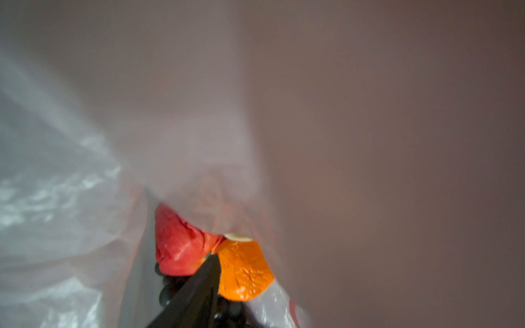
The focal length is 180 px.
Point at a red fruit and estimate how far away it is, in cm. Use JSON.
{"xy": [175, 249], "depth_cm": 14.0}
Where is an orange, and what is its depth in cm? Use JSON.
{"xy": [244, 272], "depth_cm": 13.4}
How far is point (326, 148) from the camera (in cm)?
13.2
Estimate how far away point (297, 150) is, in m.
0.143
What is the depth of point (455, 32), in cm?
9.1
